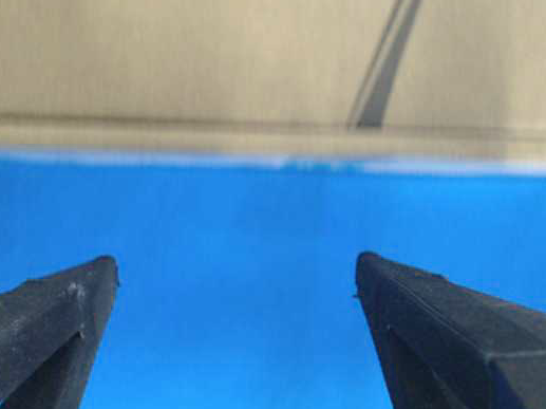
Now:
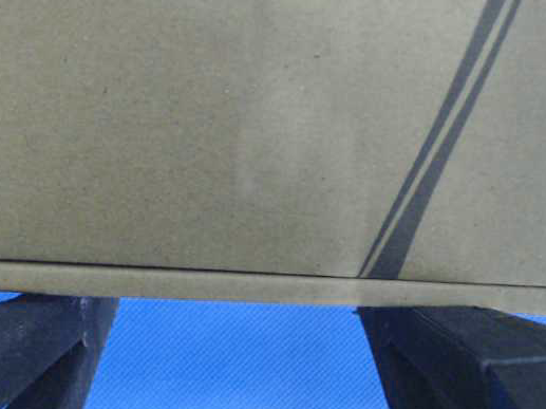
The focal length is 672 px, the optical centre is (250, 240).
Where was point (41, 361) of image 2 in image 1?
on the gripper
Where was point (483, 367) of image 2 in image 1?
on the gripper
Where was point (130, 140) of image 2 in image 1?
out of view
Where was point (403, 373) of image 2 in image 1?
on the gripper
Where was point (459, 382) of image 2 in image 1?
on the gripper
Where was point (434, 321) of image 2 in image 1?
on the gripper
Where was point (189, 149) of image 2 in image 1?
out of view
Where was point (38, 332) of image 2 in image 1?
on the gripper
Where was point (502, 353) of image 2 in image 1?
on the gripper
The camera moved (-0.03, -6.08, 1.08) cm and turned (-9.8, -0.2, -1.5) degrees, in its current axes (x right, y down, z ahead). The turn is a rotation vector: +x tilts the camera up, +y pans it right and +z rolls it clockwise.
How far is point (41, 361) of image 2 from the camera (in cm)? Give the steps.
Same point in image 1: it moves with the camera, so can't triangulate
Depth by eye ~ 11.9 cm
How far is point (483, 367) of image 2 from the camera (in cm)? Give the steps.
Same point in image 1: it moves with the camera, so can't triangulate
Depth by eye ~ 9.3 cm
